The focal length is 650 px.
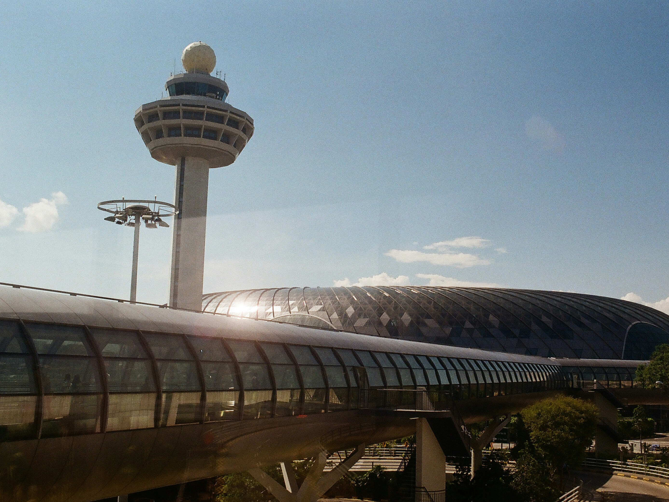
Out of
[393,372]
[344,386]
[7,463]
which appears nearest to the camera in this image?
[7,463]

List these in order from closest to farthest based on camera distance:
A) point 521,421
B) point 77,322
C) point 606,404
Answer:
point 77,322 → point 521,421 → point 606,404

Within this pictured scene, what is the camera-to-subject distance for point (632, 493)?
4778 centimetres

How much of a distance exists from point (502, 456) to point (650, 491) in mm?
11030

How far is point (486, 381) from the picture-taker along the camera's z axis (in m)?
42.5

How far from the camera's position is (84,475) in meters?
14.6

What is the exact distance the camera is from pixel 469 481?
1674 inches

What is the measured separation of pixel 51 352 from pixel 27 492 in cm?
286

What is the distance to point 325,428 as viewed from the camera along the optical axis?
2366 centimetres

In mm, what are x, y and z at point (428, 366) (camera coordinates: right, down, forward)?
(4829, 5947, 33577)

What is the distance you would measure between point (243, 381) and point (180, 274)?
59.6 meters

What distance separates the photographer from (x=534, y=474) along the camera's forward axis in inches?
1655

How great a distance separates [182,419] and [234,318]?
6358 millimetres

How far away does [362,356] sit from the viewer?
1082 inches

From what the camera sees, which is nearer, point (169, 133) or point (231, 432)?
point (231, 432)

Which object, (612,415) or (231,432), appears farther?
(612,415)

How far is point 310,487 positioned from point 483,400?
16809 millimetres

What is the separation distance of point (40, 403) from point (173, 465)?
4599 mm

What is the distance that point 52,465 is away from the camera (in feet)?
45.5

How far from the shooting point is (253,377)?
20.1 m

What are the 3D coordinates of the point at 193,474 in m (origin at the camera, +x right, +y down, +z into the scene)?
(-3.87, 6.13, 18.09)

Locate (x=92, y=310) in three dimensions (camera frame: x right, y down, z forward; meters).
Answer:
(-6.06, 1.50, 16.56)

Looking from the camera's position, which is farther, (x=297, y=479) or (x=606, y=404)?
(x=606, y=404)
